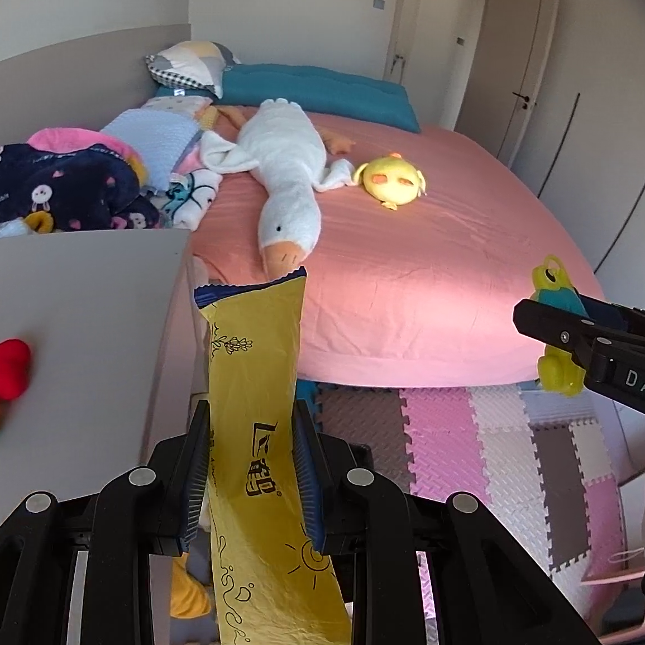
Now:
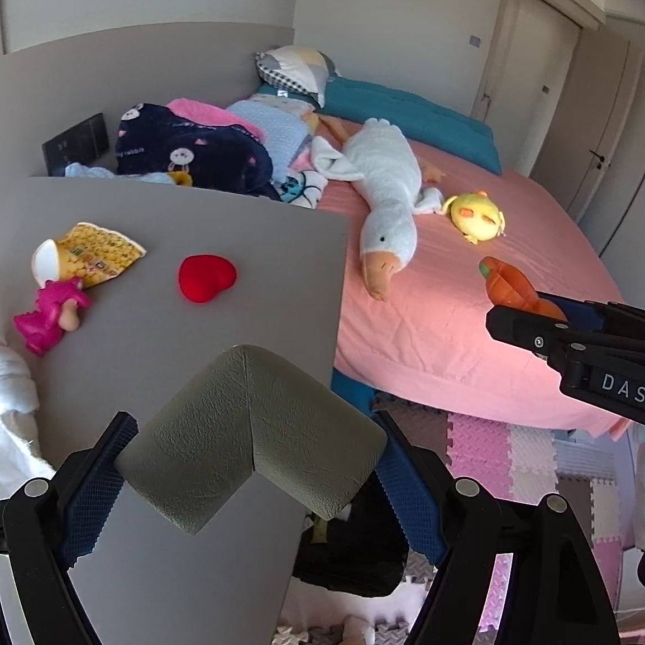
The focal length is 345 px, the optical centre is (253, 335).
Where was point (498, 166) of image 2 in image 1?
[415, 123]
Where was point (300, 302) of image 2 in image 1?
[112, 357]
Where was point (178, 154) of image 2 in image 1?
[38, 193]
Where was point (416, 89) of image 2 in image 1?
[323, 62]
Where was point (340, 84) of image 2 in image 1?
[238, 71]
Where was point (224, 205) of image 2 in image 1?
[55, 251]
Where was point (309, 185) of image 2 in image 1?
[198, 186]
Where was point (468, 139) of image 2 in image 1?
[379, 102]
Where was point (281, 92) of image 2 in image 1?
[177, 91]
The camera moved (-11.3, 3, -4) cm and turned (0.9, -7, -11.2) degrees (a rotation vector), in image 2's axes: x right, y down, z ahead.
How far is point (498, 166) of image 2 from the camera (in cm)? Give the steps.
In image 1: (415, 123)
Lens distortion: too large to triangulate
Depth ≈ 137.9 cm
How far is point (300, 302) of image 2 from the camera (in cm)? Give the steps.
In image 1: (112, 357)
Lens distortion: too large to triangulate
Depth ≈ 28.6 cm
